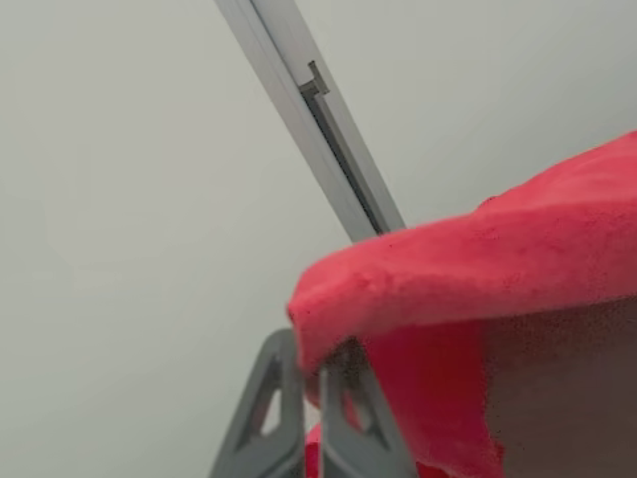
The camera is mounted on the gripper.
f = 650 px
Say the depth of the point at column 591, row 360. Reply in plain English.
The camera sees the point at column 591, row 360 at a depth of 28.6 cm.

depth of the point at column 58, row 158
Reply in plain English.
The range from the camera to the point at column 58, row 158 is 60.1 cm.

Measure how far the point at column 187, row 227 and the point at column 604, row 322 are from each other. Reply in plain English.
The segment joining the point at column 187, row 227 and the point at column 604, row 322 has a length of 43.9 cm.

